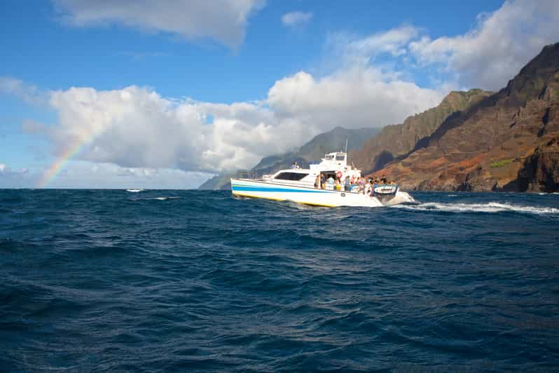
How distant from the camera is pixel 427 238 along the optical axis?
16.4 m

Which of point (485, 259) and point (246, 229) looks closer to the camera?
point (485, 259)

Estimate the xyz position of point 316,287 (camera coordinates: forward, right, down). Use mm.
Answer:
(8789, 898, 2455)

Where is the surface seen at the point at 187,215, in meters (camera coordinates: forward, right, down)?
(25.44, -6.51, 2.05)

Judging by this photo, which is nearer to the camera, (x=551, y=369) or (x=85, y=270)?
(x=551, y=369)

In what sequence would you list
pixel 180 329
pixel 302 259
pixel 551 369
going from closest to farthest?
pixel 551 369 < pixel 180 329 < pixel 302 259

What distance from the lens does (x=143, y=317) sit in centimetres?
666

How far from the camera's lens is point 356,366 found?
4867 mm

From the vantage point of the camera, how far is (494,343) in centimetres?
545

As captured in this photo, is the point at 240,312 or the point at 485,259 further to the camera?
the point at 485,259

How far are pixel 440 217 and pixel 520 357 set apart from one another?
853 inches

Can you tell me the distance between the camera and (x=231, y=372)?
4703 mm

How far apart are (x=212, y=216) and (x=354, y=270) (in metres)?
15.9

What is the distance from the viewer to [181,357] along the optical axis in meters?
5.10

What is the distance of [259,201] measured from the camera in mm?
38656

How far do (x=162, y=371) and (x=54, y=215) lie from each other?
76.2 feet

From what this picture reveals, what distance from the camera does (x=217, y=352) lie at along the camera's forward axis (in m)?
5.29

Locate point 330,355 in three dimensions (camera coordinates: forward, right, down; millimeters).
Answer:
(5172, 740, 2431)

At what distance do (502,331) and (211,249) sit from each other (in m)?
9.77

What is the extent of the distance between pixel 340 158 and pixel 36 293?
3491cm

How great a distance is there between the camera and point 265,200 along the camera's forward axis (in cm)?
3919

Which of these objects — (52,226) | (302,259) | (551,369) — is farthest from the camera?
(52,226)

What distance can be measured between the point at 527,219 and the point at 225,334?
24768 millimetres
